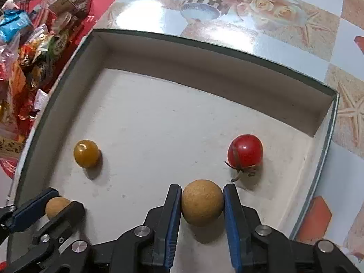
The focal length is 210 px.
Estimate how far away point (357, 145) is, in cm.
12.5
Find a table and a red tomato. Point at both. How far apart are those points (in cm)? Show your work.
Table: pixel (359, 19), depth: about 14.3 cm
Red tomato: pixel (245, 151), depth: about 12.0 cm
Offset across the image: about 19.0 cm
Depth offset = 14.3 - 12.0 = 2.3 cm
Total distance = sqrt(offset across the image^2 + depth offset^2) = sqrt(19.0^2 + 2.3^2) = 19.1 cm
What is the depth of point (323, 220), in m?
0.120
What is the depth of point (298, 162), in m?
0.131
